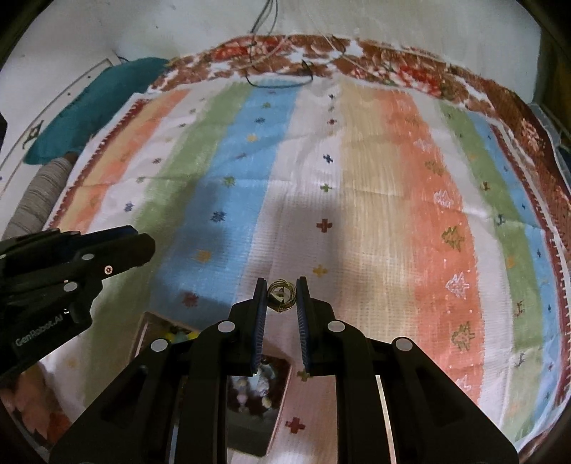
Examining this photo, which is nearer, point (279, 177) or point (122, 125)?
point (279, 177)

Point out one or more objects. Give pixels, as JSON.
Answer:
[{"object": "small gold-coloured ring", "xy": [283, 295]}]

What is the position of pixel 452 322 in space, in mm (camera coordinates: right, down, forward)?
(199, 107, 189)

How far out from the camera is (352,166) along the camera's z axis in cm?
31.1

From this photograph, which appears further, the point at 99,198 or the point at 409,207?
the point at 99,198

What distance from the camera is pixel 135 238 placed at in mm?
108

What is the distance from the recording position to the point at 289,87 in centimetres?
46.3

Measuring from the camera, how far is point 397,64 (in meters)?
0.489

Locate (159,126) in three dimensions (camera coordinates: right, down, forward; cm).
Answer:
(-31.7, -26.8, 44.0)

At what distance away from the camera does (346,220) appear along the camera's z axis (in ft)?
0.874

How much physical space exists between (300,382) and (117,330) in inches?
9.39

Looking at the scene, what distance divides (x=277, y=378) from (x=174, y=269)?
18.0 cm

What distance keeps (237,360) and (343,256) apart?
0.198 metres

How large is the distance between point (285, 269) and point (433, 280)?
184mm

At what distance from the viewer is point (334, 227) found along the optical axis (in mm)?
263

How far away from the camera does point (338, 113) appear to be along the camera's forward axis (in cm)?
38.7

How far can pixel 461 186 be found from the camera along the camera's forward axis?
287 mm

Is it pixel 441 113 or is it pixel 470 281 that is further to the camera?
pixel 441 113
